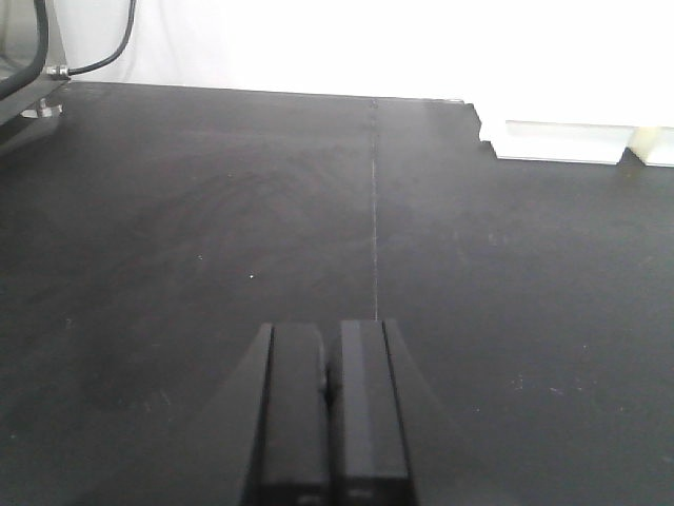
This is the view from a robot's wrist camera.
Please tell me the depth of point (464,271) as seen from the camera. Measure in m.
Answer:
Around 0.397 m.
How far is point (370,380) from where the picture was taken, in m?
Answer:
Around 0.092 m.
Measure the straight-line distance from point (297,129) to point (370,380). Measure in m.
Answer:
Around 0.571 m.
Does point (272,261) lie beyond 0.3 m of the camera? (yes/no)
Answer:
Yes.
